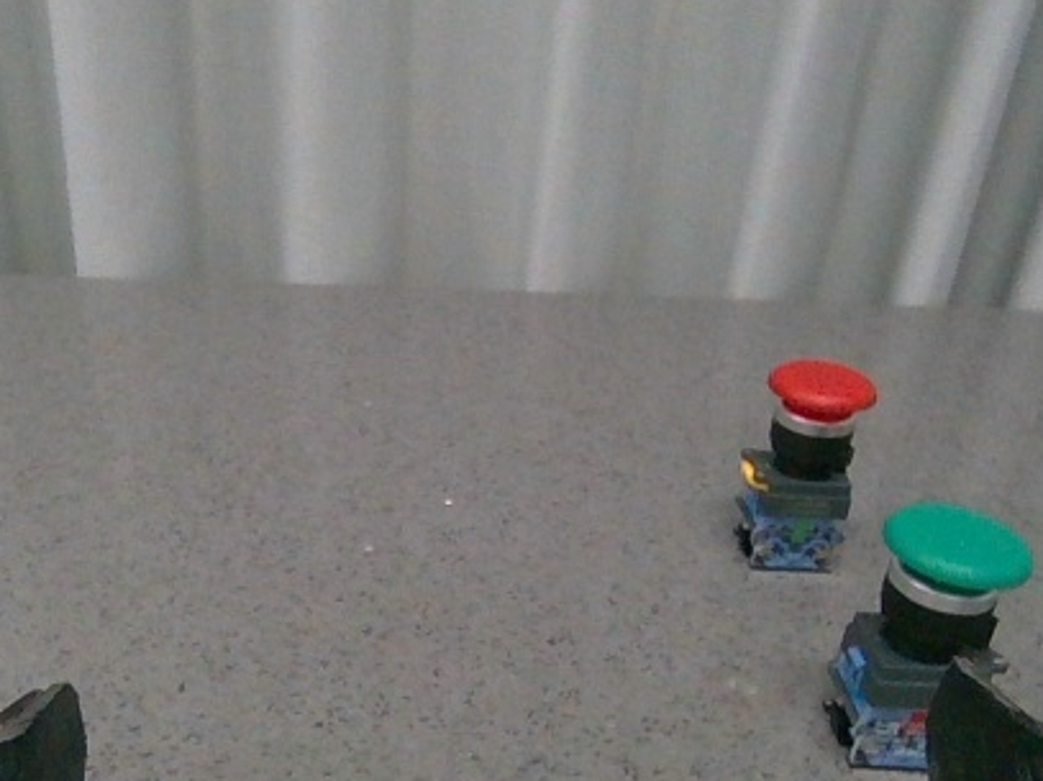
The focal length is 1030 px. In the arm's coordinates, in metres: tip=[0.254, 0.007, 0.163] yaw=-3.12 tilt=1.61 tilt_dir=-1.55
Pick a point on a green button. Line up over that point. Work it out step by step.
Green button: pixel (934, 631)
Spot straight below the gripper: below the image
Error right in the image ≈ 0.143 m
Error up in the image ≈ 0.149 m
Image right, in the arm's axes = (cos(yaw), sin(yaw)) = (cos(-3.12), sin(-3.12)) = (-1.000, -0.022)
Image up, in the arm's axes = (-sin(yaw), cos(yaw)) = (0.022, -1.000)
Move = error right × image right + error up × image up = 0.143 × (-1.000, -0.022) + 0.149 × (0.022, -1.000) = (-0.140, -0.152) m
Goal = tip + move = (0.254, 0.007) + (-0.140, -0.152) = (0.114, -0.145) m
Distance to move = √((-0.140)² + (-0.152)²) = 0.207 m
Lined up before moving (within 0.02 m)? 0.207 ≥ 0.02, so no
